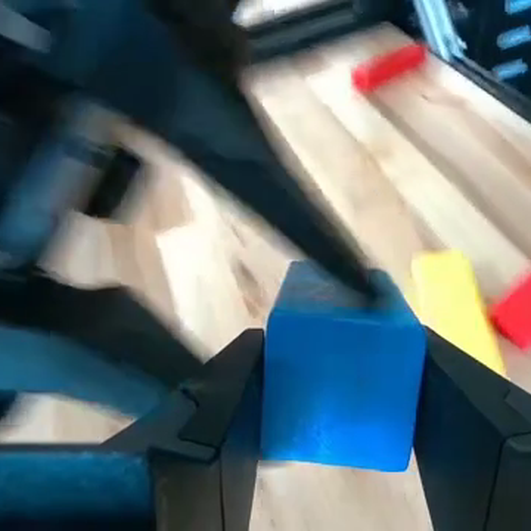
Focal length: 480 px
[request] Which sideways nudge to the blue block at x=342, y=351 is the risky one with the yellow block at x=452, y=309 nearby, right or left from the camera's view?
[reply] right
[request] After rotating the picture half a turn, is the blue block at x=342, y=351 on the left or right of the yellow block at x=452, y=309?
[reply] right
[request] Suppose you list the objects from nearest to farthest relative to the camera. Is the blue block at x=342, y=351 listed later than the yellow block at x=452, y=309?
[reply] no
